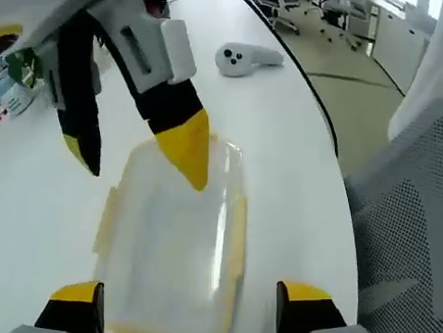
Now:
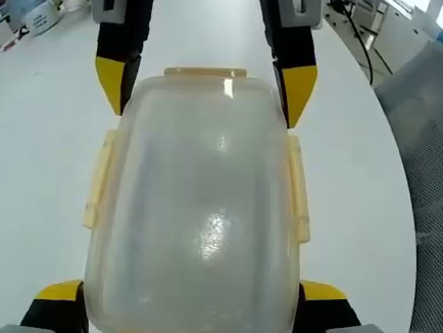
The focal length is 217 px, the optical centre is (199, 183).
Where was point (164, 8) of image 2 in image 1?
[111, 95]
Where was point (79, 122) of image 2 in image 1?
[33, 258]
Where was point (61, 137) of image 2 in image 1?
[25, 268]
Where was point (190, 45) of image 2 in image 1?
[116, 166]
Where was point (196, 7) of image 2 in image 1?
hidden
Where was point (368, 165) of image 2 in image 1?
hidden
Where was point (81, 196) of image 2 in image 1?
hidden
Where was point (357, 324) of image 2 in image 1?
on the gripper
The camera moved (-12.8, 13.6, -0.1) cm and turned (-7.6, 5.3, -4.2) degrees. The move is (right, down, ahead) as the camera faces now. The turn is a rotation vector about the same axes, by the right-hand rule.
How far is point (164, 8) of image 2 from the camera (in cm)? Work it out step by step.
Same point in image 1: (111, 95)
Lens distortion: too large to triangulate
Depth by eye ≈ 35.8 cm
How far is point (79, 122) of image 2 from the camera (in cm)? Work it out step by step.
Same point in image 1: (33, 258)
Lens distortion: too large to triangulate
Depth by eye ≈ 22.7 cm
